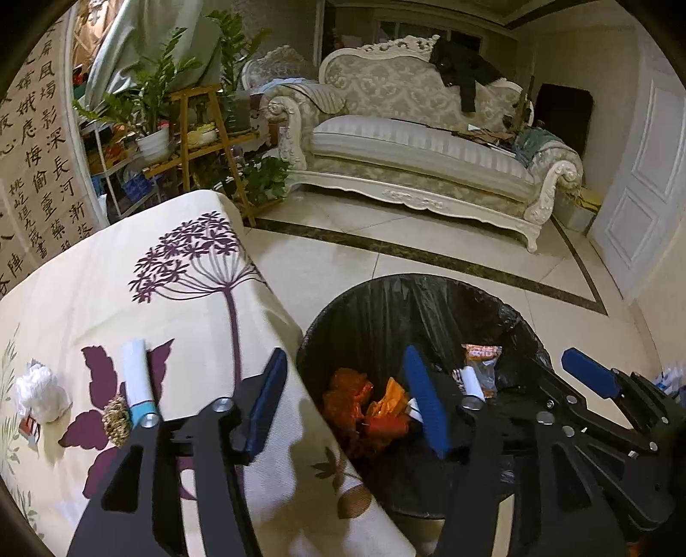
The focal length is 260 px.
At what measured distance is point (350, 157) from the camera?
128.3 cm

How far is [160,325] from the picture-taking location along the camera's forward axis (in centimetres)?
14.9

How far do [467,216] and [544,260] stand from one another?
0.609 metres

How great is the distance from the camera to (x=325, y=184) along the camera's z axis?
1.448 metres

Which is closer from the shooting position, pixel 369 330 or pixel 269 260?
pixel 369 330

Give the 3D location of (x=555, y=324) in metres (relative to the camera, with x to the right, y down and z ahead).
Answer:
(1.002, 0.172, 0.958)

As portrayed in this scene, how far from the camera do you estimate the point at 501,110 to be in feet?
4.251

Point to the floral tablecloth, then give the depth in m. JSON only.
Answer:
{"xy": [129, 279], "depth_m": 0.177}

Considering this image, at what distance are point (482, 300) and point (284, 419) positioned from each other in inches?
10.98

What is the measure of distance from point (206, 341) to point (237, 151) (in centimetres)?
211.2

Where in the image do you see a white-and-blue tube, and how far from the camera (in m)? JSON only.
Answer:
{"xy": [137, 380], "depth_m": 0.113}

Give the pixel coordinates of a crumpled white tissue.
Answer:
(40, 392)

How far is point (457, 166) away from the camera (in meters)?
1.144

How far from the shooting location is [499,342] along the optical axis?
289 millimetres

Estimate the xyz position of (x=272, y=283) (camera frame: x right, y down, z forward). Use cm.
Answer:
(-30.3, -2.0, 104.8)

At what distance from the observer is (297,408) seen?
123 millimetres

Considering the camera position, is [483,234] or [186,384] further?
[483,234]

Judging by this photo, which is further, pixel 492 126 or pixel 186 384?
pixel 492 126

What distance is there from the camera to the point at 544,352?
0.230m

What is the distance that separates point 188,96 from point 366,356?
1.098 m
